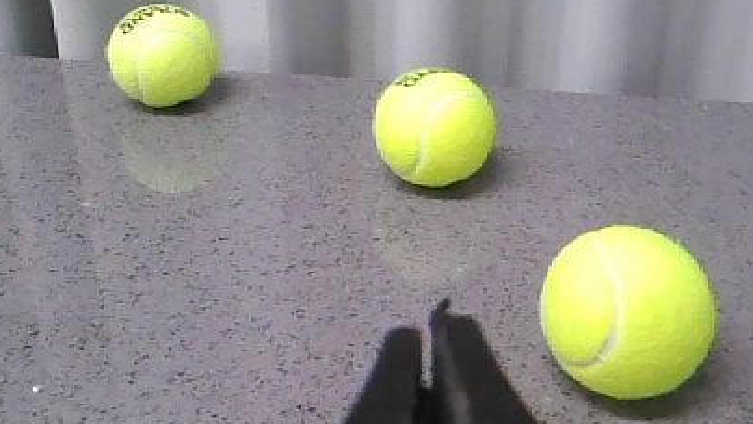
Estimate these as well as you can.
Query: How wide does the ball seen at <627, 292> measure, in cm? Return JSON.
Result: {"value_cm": 6.5}
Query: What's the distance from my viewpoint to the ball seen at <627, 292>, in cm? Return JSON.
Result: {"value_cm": 33.8}
